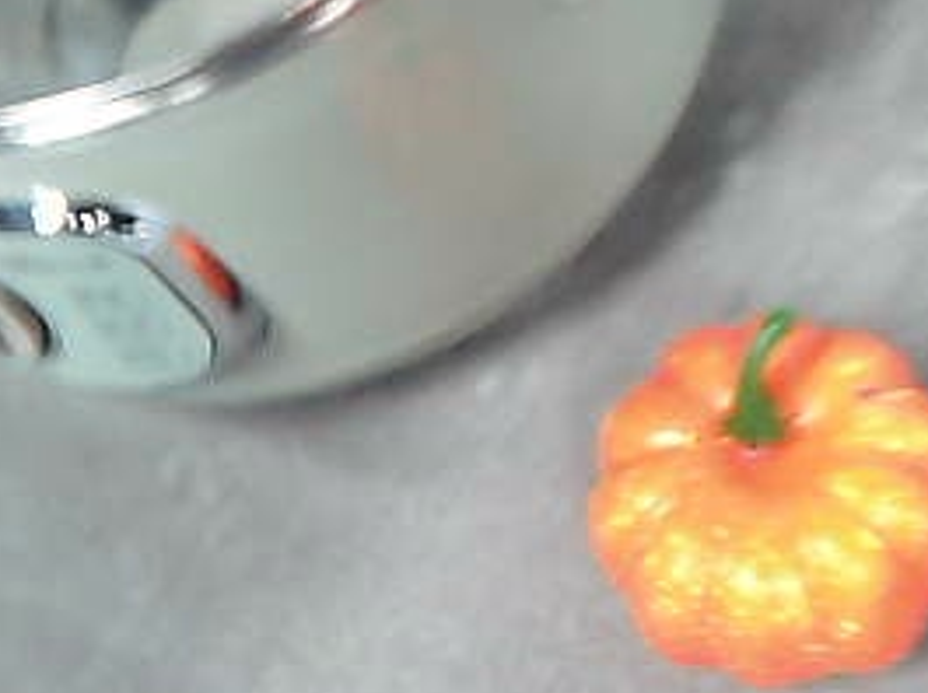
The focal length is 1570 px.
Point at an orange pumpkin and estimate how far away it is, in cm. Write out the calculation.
Position in the image: (782, 498)
Edge pixels: (782, 313), (782, 684)
Size in the image = 684 - 313 = 371 px
Physical size ≈ 7.8 cm
Distance from the camera = focal length × physical size / size in the image = 1570 × 7.8 / 371 = 33.0 cm
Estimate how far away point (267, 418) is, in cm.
42.7
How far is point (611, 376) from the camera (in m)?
0.404
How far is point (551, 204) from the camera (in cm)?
37.1
